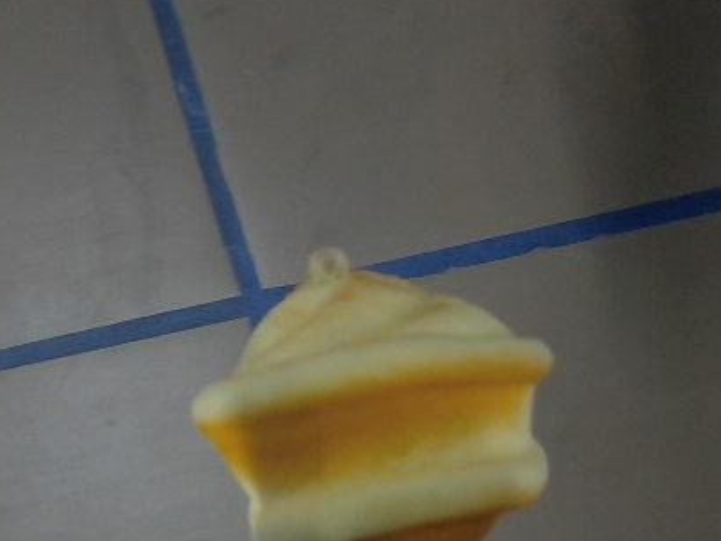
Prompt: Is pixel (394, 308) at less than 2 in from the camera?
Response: No.

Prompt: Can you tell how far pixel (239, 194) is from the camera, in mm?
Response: 346 mm.

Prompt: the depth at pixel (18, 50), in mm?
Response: The camera is 333 mm from pixel (18, 50).

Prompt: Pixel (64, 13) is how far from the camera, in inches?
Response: The depth is 12.9 in.

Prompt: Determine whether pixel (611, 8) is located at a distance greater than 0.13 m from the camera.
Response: Yes.

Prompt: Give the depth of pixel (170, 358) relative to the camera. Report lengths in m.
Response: 0.367 m or so.

